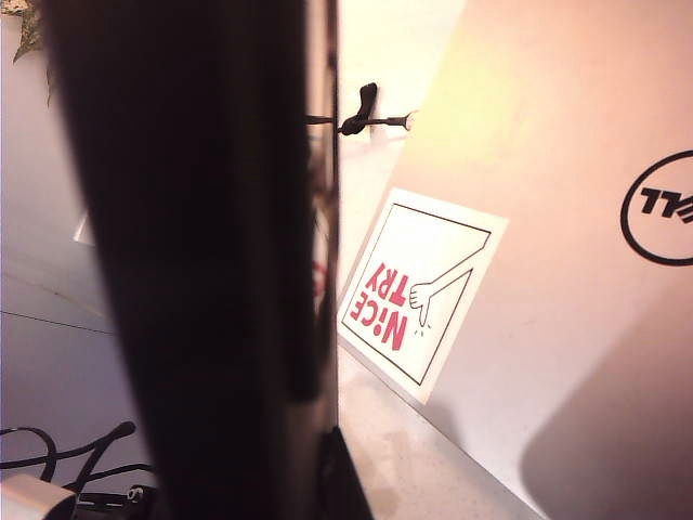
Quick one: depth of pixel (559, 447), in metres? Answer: ~0.170m
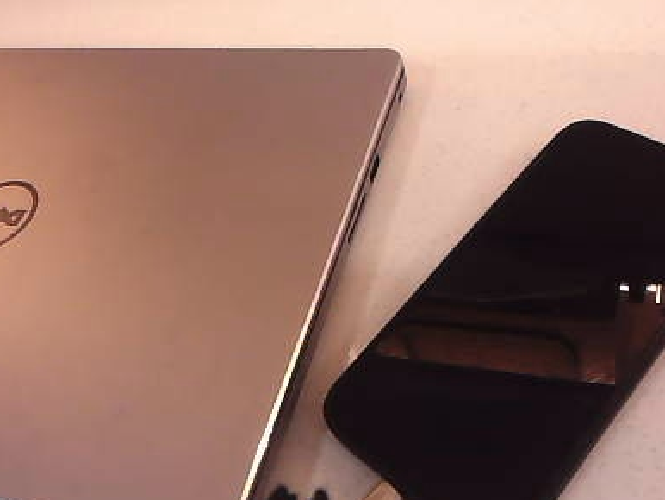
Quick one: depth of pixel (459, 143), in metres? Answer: ~0.343m
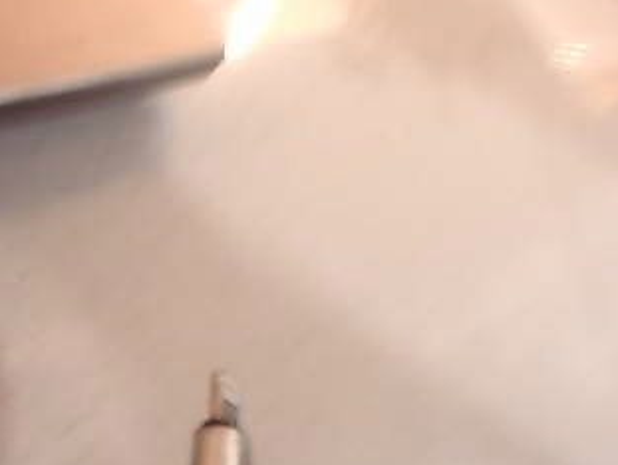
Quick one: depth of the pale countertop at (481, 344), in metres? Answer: ~0.308m
